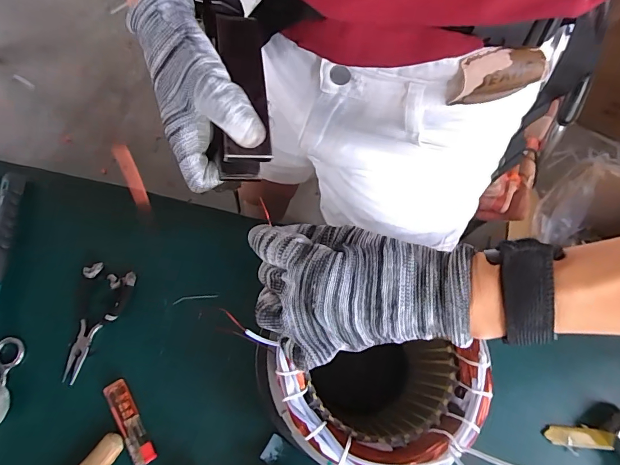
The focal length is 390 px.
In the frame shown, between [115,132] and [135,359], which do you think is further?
[115,132]

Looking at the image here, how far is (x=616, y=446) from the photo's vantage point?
398 millimetres

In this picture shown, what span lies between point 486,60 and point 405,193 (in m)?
0.192

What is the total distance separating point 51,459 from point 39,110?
129.4 centimetres

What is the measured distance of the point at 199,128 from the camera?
27.2 cm

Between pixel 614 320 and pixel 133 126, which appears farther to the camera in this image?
pixel 133 126

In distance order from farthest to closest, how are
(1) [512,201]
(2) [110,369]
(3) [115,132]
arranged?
(3) [115,132], (1) [512,201], (2) [110,369]

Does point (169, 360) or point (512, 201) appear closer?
point (169, 360)

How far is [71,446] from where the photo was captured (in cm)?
37.3

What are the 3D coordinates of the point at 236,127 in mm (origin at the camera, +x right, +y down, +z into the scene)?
(-47, -67, 247)

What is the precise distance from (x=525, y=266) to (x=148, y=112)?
1.378 meters

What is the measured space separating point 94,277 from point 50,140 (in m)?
1.058

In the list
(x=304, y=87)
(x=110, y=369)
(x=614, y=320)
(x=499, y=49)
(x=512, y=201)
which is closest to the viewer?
(x=614, y=320)

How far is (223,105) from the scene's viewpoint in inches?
9.54

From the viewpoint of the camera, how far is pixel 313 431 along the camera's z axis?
0.810 feet

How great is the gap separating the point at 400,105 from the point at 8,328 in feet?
1.515

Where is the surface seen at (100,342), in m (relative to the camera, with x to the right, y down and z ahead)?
(-0.228, 0.120, 0.412)

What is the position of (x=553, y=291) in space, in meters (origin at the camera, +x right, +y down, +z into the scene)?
(0.120, 0.029, 0.206)

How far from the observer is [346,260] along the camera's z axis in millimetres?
226

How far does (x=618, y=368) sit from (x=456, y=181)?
249mm

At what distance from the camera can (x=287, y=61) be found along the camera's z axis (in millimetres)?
356

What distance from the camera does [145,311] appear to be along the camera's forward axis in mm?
434

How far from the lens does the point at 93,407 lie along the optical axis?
390mm
